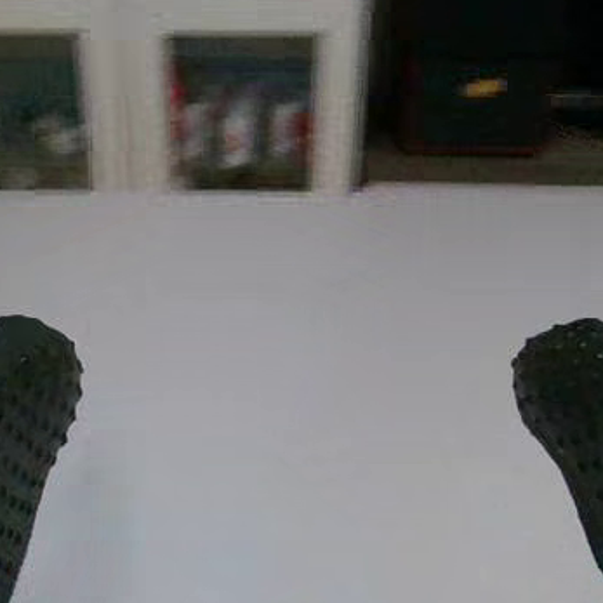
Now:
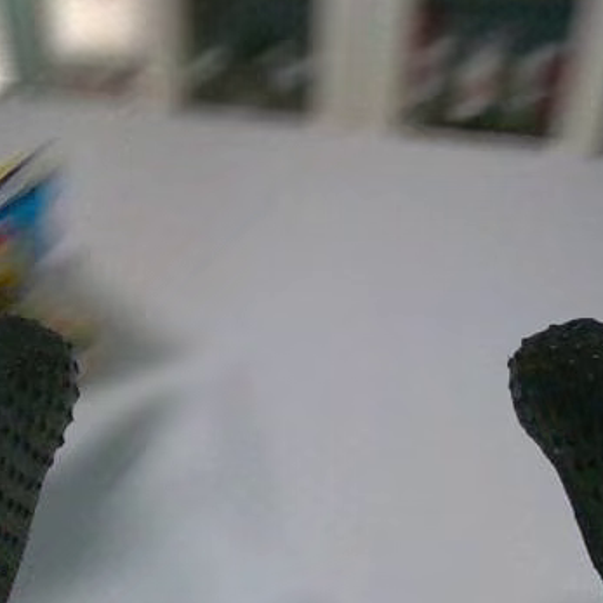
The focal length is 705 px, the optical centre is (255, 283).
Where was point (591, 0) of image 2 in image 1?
[323, 58]
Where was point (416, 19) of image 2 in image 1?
[175, 83]
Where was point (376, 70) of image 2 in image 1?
[144, 132]
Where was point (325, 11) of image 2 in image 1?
[88, 80]
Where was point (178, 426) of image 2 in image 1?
out of view
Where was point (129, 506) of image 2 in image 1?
out of view
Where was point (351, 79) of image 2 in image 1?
[122, 142]
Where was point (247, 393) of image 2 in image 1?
hidden
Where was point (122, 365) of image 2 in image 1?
out of view
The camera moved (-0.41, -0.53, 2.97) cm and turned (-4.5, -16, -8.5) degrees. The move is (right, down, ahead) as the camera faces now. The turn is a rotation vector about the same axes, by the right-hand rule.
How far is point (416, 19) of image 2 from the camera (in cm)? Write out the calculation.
In image 1: (175, 83)
Lens distortion: small
Without the rotation = (175, 83) rotated by (4.5, 16, 8.5) degrees = (409, 23)
Shift in x = 409 - 416 = -7 px, too small to triangulate
Depth by eye ≈ 95.1 cm
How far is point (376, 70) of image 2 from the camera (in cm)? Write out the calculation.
In image 1: (144, 132)
Lens distortion: small
Without the rotation = (144, 132) rotated by (4.5, 16, 8.5) degrees = (370, 73)
Shift in x = 370 - 376 = -6 px, too small to triangulate
Depth by eye ≈ 98.9 cm
